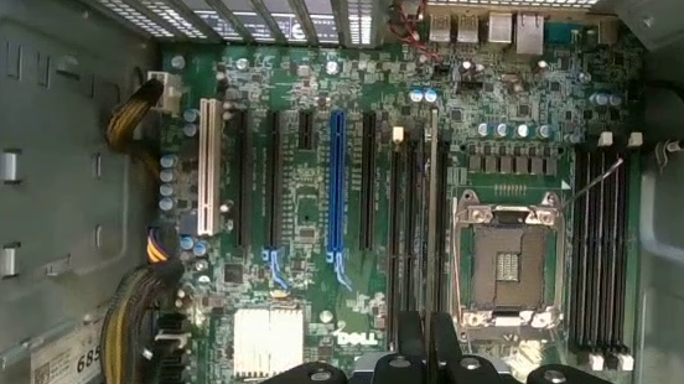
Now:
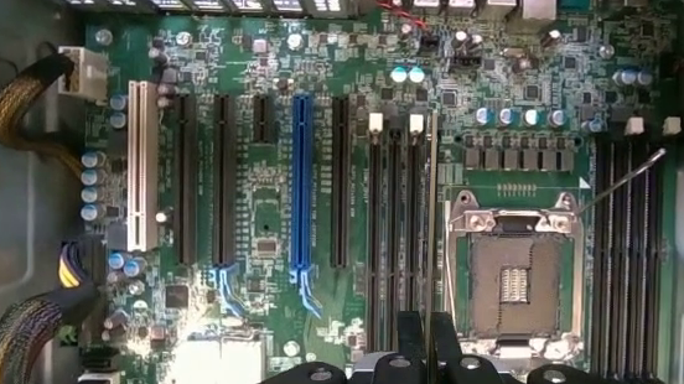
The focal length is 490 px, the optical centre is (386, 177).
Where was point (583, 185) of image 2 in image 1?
[564, 186]
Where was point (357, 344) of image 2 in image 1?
[379, 314]
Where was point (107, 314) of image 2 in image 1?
[179, 285]
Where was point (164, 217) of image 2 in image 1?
[226, 208]
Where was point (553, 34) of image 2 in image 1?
[541, 64]
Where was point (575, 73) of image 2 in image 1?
[559, 95]
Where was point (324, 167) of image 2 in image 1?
[354, 169]
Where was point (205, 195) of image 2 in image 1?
[257, 190]
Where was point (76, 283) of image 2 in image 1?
[163, 258]
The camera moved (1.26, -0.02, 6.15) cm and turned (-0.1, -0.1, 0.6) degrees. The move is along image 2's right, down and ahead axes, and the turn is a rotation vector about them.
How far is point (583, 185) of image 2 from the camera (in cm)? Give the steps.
In image 1: (564, 186)
Lens distortion: small
Corrected for the turn = (564, 186) rotated by (0.1, 0.1, -0.6) degrees = (565, 183)
Shift in x = 565 - 583 = -18 px
Pixels from centre = 565 - 386 = 179 px
Depth = (focal length × move right - pixels from centre × move ahead) / shift = (490 × 1.26 - 179 × 6.15) / (-18) = (617.4 - 1100.85) / (-18) = -483.45 / (-18) = 26.9 cm
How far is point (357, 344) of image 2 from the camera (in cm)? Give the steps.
In image 1: (379, 314)
Lens distortion: small
Corrected for the turn = (379, 314) rotated by (0.1, 0.1, -0.6) degrees = (381, 313)
Shift in y = 313 - 344 = -31 px
Pixels from centre = 313 - 177 = 136 px
Depth = (focal length × move down - pixels from centre × move ahead) / shift = (490 × (-0.02) - 136 × 6.15) / (-31) = (-9.8 - 836.4) / (-31) = -846.2 / (-31) = 27.3 cm
